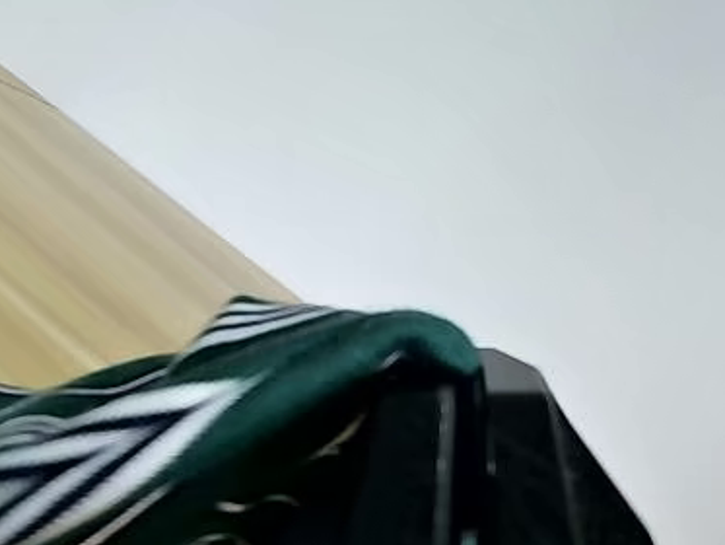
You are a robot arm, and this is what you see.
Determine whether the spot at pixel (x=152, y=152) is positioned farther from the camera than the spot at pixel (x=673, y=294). Yep.
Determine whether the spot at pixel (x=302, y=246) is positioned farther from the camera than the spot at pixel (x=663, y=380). Yep.
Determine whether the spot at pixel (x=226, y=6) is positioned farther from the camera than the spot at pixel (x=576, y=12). Yep.
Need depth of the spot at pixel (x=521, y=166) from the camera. Around 60.7 cm.
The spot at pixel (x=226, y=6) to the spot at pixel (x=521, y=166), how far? Around 36.3 cm.
